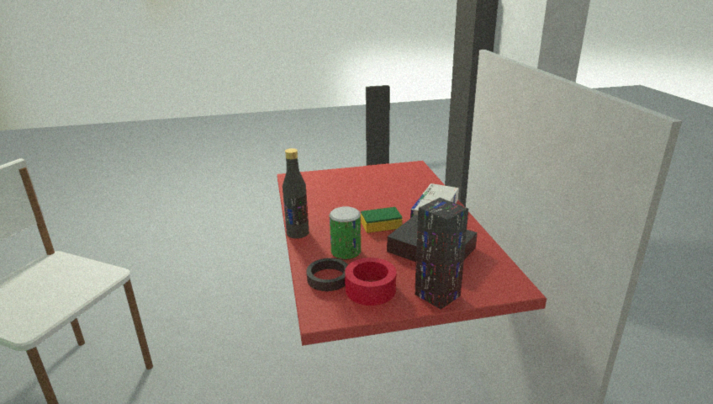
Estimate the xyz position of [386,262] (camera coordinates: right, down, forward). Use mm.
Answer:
(66, 132, 1085)

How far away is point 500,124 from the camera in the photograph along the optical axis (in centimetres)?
154.8

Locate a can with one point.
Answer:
[345, 232]

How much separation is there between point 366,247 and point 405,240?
112 millimetres

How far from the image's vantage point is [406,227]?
1.229 m

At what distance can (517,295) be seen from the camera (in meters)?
1.047

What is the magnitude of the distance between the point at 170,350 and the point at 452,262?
157.0cm

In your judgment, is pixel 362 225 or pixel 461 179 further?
pixel 461 179

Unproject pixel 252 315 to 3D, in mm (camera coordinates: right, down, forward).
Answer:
(-483, 526, 2294)

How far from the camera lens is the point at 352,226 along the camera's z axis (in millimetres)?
1146

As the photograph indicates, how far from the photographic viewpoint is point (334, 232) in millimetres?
1159

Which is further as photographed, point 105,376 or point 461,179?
point 461,179

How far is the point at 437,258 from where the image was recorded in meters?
0.969

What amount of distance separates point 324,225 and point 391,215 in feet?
0.602

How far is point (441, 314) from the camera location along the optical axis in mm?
1000

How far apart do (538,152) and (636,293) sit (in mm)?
1466

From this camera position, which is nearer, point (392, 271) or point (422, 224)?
point (422, 224)

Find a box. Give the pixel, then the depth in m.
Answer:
(441,252), 0.956 m

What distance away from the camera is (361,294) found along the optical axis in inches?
40.06
